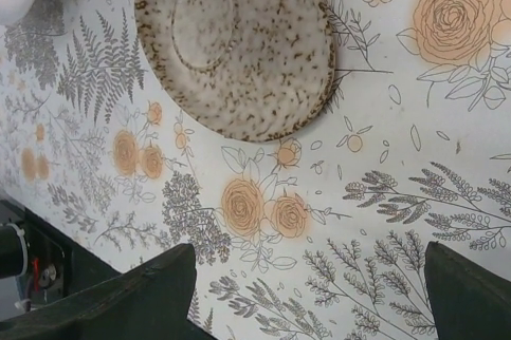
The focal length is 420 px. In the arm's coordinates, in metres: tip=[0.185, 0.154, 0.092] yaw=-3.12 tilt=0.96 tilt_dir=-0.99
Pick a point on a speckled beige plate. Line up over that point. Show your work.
Speckled beige plate: at (234, 30)
Where the gripper would land: (404, 223)
Offset right in the picture ≈ -0.114 m
Offset up in the picture ≈ 0.112 m
Picture right, in the arm's axes = (cos(yaw), sin(yaw)) = (cos(-3.12), sin(-3.12)) = (-1.000, -0.022)
Picture up, in the arm's axes = (-sin(yaw), cos(yaw)) = (0.022, -1.000)
Move = offset right · picture right + offset up · picture up = -0.114 · (-1.000, -0.022) + 0.112 · (0.022, -1.000) = (0.116, -0.109) m
New position = tip + move = (0.185, 0.154) + (0.116, -0.109) = (0.301, 0.045) m
Length of the move = √(0.116² + (-0.109)²) = 0.159 m
Lined up to begin with (within 0.02 m)? 0.159 ≥ 0.02, so no
